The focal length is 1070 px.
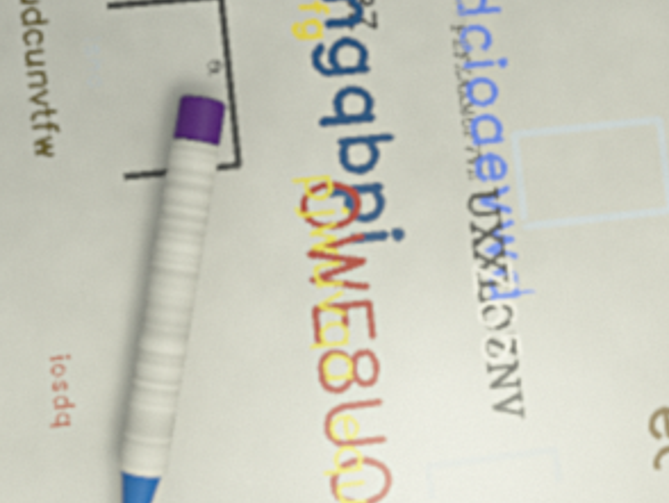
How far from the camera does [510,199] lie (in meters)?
0.355

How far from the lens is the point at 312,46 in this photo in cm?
34.5

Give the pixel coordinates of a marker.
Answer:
(169,308)

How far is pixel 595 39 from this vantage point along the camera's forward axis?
0.359 meters

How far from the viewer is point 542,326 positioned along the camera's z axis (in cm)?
35.7

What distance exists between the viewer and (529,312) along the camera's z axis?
0.357m
